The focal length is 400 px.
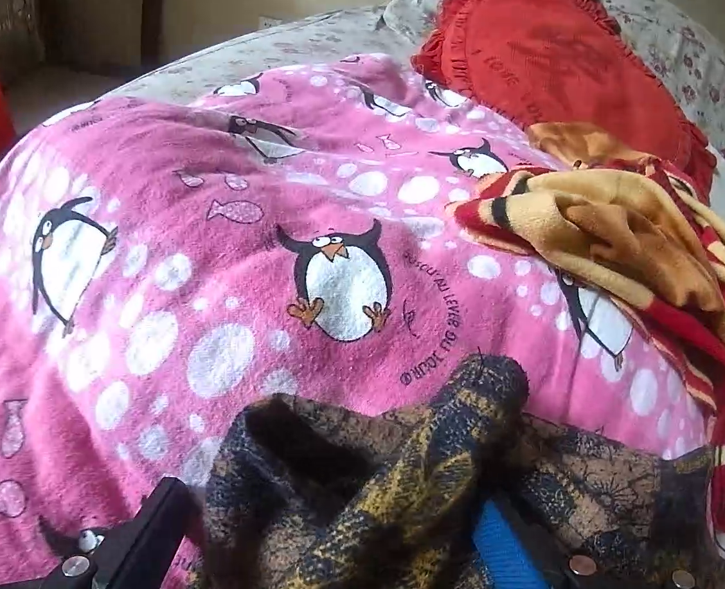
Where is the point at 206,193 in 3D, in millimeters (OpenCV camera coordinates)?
(-58, -41, 142)

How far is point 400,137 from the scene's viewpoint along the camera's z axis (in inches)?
10.46

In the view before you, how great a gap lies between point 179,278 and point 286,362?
0.048m

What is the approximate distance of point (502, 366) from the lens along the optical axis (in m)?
0.093

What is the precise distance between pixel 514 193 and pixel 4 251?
253 millimetres

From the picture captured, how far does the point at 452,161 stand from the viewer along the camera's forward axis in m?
0.223

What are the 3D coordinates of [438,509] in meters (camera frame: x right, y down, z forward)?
(0.018, 0.047, 0.078)

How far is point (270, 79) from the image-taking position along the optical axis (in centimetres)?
28.3

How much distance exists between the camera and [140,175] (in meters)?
0.137

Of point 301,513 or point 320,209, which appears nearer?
point 301,513

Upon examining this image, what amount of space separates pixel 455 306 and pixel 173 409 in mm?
101

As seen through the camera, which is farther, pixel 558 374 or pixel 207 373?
pixel 558 374

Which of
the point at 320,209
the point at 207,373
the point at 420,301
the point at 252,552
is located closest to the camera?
the point at 252,552

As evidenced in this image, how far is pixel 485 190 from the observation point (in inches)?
7.70

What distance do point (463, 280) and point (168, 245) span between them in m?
0.109

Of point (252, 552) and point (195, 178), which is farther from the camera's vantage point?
point (195, 178)

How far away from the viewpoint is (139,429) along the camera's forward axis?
0.337ft

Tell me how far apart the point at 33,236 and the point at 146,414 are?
4.20 inches

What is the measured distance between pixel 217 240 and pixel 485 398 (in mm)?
101

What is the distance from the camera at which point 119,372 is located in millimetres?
110

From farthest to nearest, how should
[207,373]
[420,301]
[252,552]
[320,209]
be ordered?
[320,209], [420,301], [207,373], [252,552]

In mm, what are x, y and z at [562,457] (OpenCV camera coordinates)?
(64, 47, 105)

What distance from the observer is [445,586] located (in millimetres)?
80
